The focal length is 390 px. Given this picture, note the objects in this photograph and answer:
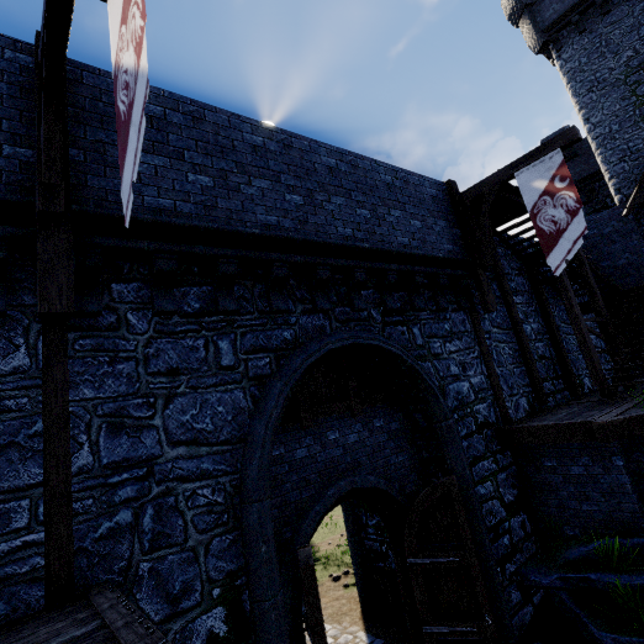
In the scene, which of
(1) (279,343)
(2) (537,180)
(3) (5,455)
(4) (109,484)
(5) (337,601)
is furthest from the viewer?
(5) (337,601)

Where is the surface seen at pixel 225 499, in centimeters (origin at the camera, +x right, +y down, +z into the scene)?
(-136, 246, 572)

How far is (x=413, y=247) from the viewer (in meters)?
9.52

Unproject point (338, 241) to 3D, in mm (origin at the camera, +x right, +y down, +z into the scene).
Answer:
(334, -1649, 7827)

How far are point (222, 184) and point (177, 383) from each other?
11.0 ft

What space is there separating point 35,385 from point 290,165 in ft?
18.5

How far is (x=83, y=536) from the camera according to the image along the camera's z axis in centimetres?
465

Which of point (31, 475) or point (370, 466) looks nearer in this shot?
point (31, 475)

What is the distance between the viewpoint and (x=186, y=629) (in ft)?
16.6

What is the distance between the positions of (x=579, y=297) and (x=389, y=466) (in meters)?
12.9

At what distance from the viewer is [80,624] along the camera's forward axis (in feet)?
12.1

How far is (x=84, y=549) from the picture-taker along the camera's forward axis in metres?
4.62

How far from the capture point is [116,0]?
142 inches

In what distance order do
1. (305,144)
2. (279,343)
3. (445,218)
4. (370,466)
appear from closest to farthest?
(279,343) → (305,144) → (370,466) → (445,218)

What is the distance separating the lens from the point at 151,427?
5.37 m

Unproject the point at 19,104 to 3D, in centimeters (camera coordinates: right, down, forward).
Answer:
(-392, -283, 487)

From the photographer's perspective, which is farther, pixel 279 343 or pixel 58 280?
pixel 279 343

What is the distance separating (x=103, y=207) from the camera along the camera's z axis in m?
5.23

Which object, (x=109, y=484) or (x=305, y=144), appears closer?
(x=109, y=484)

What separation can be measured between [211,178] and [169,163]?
693 mm

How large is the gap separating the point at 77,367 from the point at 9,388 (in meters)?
0.70

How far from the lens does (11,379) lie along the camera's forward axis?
4.56 metres

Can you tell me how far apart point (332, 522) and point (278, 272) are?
53.9 feet
